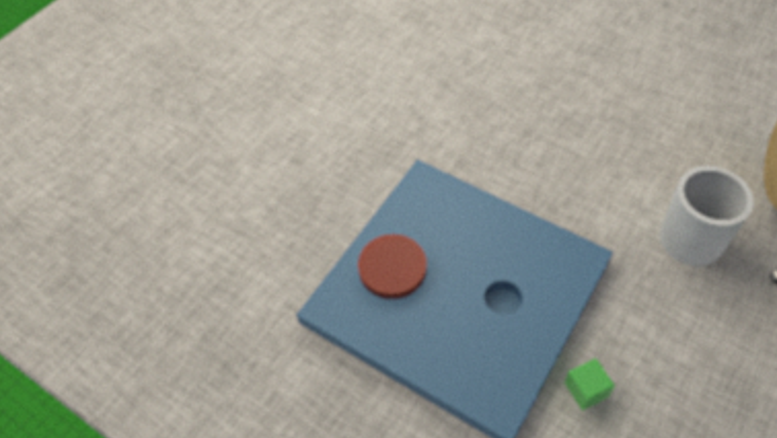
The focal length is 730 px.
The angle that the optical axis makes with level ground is 56 degrees.
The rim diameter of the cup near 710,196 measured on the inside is 1.8 inches.
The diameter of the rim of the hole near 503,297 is 1.1 inches.
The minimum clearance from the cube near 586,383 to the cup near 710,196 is 4.7 inches.
